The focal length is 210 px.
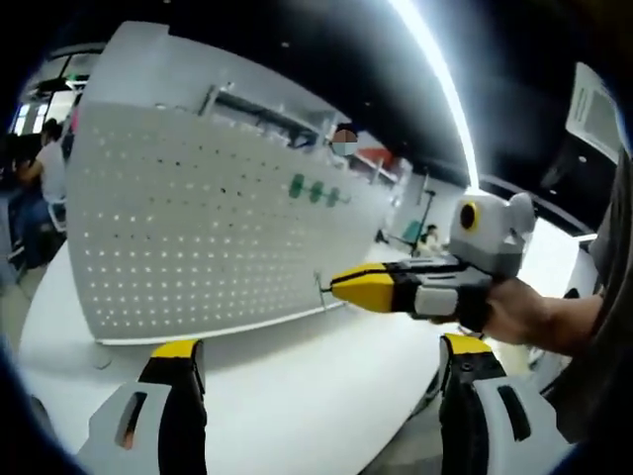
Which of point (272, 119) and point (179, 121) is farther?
point (272, 119)

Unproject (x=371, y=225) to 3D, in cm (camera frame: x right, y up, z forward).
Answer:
(15.0, 4.9, 59.4)

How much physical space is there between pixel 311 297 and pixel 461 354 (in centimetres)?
47.7

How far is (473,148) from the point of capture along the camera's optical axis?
2786mm

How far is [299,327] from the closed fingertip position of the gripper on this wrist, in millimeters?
399

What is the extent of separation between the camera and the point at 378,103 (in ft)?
9.220

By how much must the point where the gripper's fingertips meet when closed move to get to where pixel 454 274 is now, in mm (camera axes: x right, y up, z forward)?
(114, 24, 22)

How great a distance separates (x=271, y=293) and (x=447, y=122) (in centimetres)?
370.2

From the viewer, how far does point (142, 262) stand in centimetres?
22.1

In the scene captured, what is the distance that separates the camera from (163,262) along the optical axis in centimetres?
24.6

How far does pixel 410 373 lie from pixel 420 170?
5.051 metres

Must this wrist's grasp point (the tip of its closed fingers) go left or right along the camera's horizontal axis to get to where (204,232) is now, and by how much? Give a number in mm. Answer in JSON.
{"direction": "left", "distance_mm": 167}

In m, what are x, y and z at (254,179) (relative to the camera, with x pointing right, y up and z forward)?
(-0.099, 0.096, 0.302)

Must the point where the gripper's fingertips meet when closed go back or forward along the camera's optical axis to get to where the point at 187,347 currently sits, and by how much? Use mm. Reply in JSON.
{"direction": "back", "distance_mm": 46}

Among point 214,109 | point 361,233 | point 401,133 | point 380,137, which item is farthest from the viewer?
point 380,137

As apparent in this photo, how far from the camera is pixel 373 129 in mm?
3662

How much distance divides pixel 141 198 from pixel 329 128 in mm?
2838

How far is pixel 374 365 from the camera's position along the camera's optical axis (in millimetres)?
416

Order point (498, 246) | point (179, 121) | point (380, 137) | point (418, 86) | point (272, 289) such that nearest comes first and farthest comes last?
point (498, 246)
point (179, 121)
point (272, 289)
point (418, 86)
point (380, 137)

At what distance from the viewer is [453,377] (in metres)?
0.059

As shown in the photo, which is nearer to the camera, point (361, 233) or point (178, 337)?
point (178, 337)

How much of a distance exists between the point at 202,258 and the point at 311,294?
0.998ft

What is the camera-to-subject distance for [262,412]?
237mm

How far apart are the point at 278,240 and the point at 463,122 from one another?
3.065m

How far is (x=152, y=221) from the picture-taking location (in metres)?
0.215

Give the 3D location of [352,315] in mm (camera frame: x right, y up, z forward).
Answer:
(103, -226, 619)

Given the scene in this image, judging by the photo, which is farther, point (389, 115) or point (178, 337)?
point (389, 115)
